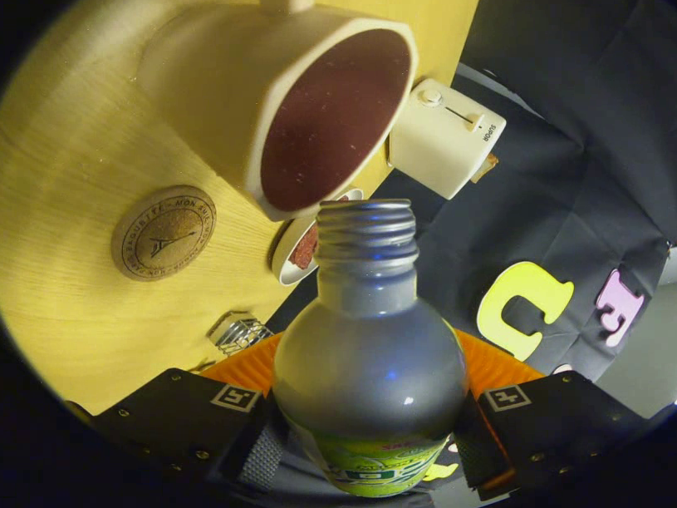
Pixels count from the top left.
- i wonder if the small shiny ribbed metal cap at (368, 233) is wider than 1 cm
True or false?
- True.
- Distance between the small shiny ribbed metal cap at (368, 233) and the white toy toaster at (445, 135) please
(Unit: cm)
- 35.0 cm.
- Who's closer to the camera, the printed emblem at (164, 234) or the white toy toaster at (445, 135)?
- The printed emblem.
- what depth is the small shiny ribbed metal cap at (368, 233) at
(Unit: cm)
- 7.7 cm.
